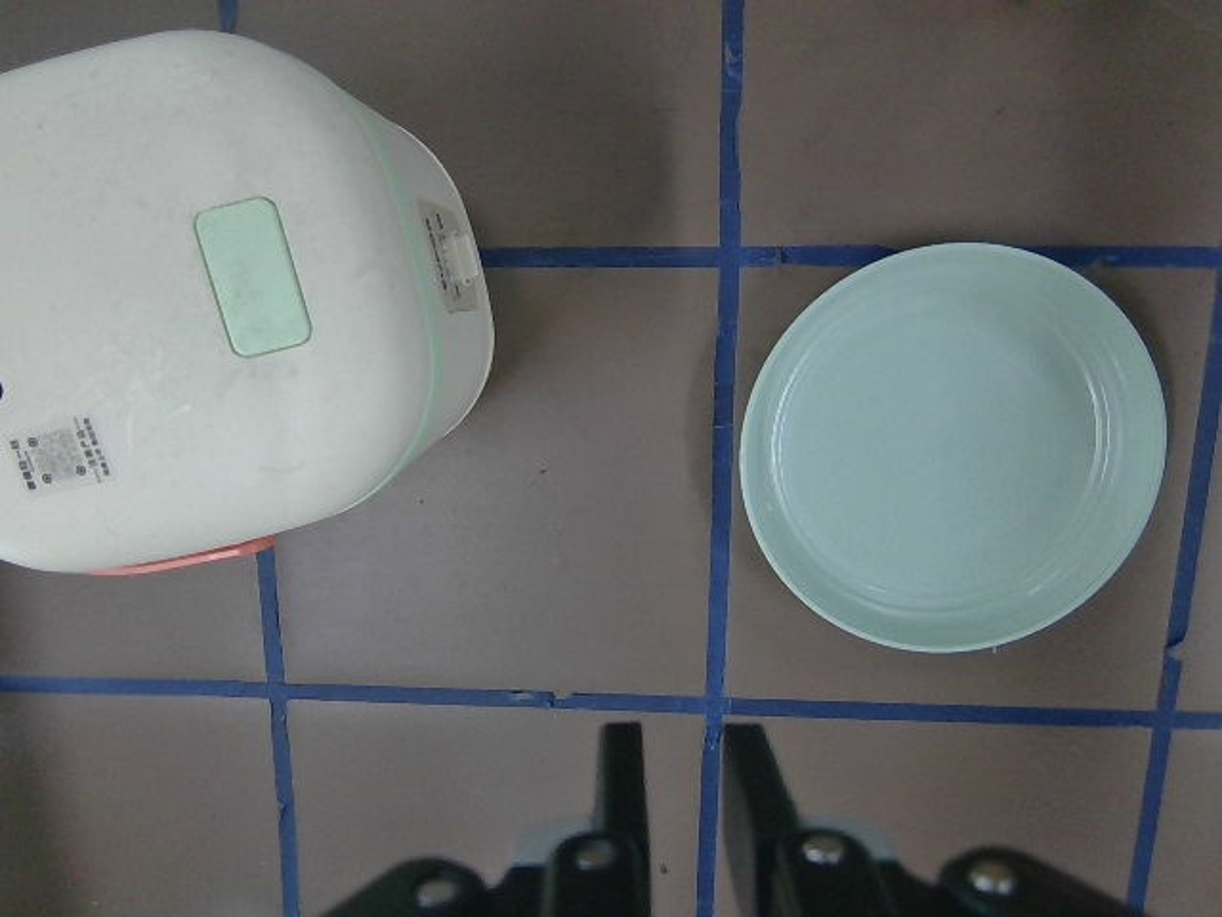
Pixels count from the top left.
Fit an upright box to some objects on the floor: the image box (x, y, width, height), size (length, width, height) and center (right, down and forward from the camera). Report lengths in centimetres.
- light green plate: [741, 245, 426, 406]; [19.8, 19.7, 1.9]; [16.7, -0.3, 43.8] cm

